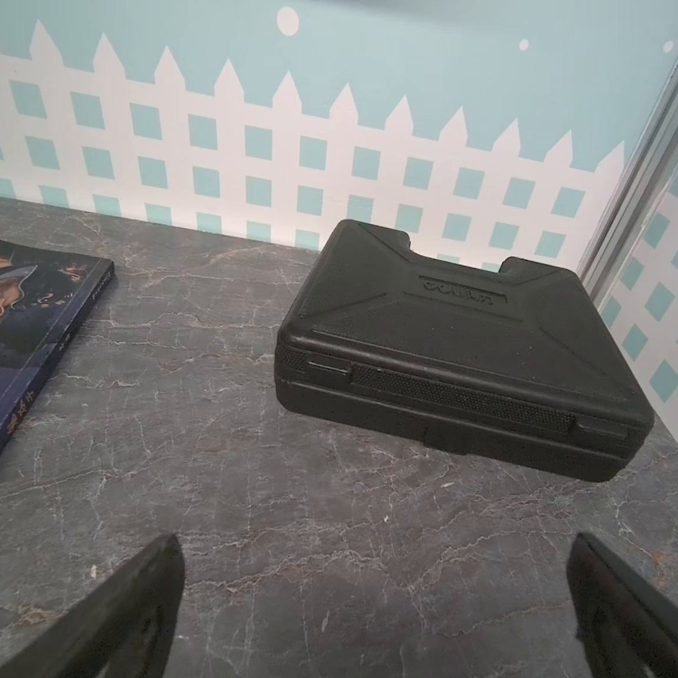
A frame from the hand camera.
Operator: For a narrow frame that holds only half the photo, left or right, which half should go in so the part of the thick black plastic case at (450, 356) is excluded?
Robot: left
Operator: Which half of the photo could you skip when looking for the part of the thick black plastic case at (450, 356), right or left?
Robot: left
